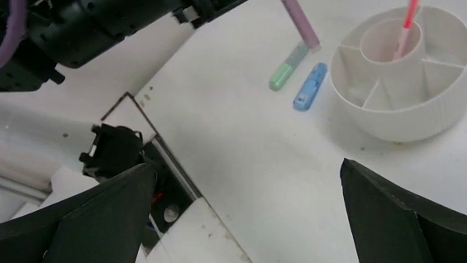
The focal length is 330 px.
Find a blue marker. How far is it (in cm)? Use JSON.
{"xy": [310, 85], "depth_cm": 50.0}
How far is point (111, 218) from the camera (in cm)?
10.6
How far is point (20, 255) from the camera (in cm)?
6.6
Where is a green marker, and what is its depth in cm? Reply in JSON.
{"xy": [288, 68], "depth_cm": 54.5}
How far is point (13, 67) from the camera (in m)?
0.25
